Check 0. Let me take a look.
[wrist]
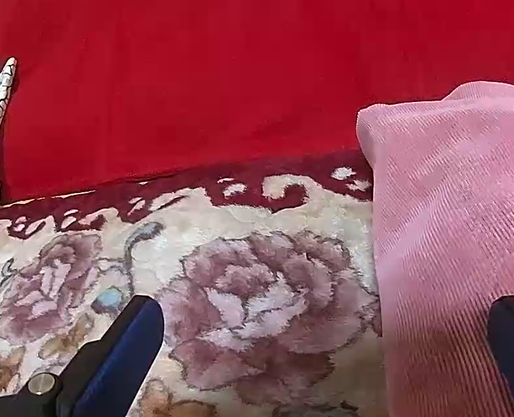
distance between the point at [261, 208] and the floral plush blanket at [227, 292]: 0.084 m
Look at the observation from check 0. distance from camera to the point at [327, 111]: 0.401 m
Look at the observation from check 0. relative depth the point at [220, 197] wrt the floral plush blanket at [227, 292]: 0.083 m
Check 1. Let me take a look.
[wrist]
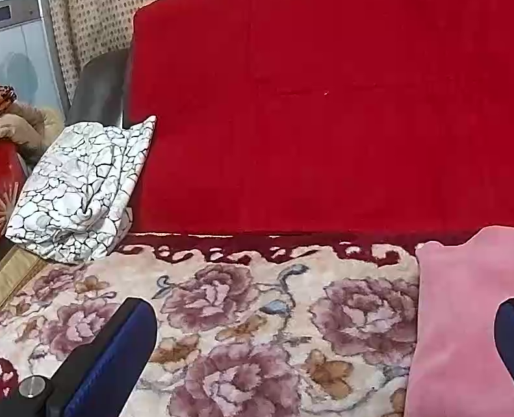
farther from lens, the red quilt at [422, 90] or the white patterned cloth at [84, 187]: The white patterned cloth
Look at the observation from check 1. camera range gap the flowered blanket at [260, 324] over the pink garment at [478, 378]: 0.212 m
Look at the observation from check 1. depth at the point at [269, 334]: 0.416 m
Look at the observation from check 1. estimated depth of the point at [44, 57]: 1.102 m
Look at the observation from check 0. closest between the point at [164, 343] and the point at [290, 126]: The point at [164, 343]
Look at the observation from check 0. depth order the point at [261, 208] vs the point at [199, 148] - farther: The point at [199, 148]
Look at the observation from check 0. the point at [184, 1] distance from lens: 0.444 m
